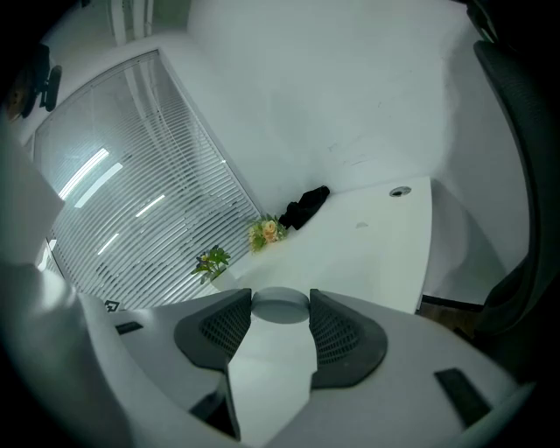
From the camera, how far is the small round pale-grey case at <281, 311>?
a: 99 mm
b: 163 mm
a
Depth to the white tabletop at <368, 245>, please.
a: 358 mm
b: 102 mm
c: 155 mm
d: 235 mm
d
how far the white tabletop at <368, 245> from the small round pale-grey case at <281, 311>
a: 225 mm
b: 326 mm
a
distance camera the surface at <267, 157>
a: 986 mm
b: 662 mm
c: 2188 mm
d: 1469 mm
b
